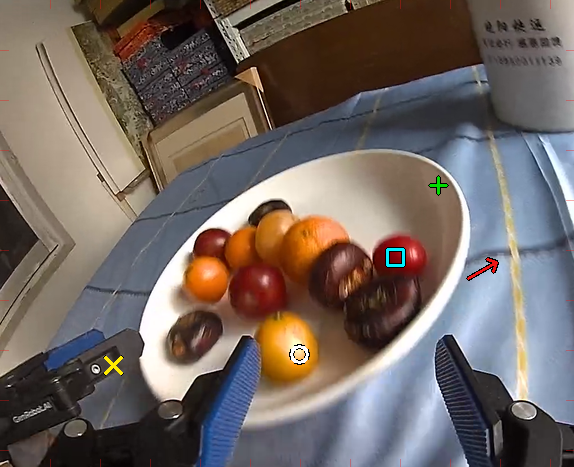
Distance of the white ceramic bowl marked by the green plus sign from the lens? That's 22.2 cm.
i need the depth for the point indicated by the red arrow Estimated at 18.1 cm.
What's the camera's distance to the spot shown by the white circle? About 16.2 cm from the camera.
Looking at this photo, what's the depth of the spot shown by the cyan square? 18.4 cm, roughly.
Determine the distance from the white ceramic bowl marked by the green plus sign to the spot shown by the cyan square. It comes to 7.4 cm.
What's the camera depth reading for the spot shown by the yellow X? Roughly 17.3 cm from the viewpoint.
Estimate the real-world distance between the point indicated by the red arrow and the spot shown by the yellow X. They're about 23.5 cm apart.
